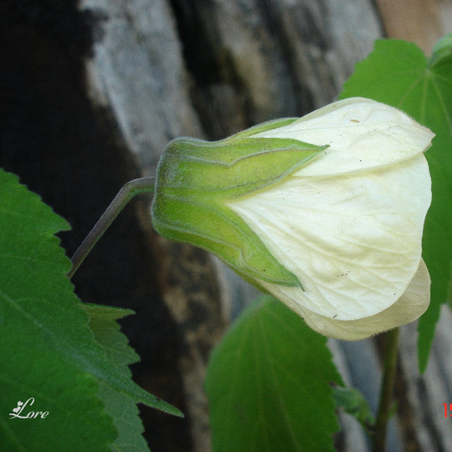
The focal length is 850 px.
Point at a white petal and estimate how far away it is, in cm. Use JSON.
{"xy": [344, 236], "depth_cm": 13.3}
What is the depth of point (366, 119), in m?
0.140
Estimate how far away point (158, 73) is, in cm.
24.9
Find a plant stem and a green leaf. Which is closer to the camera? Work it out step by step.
Plant stem: at (110, 217), depth ≈ 14.5 cm
Green leaf: at (446, 158), depth ≈ 17.3 cm
Compare the depths: 14.5 < 17.3
Answer: plant stem
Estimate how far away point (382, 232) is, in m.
0.132
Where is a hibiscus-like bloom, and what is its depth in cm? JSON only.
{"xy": [328, 217], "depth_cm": 13.5}
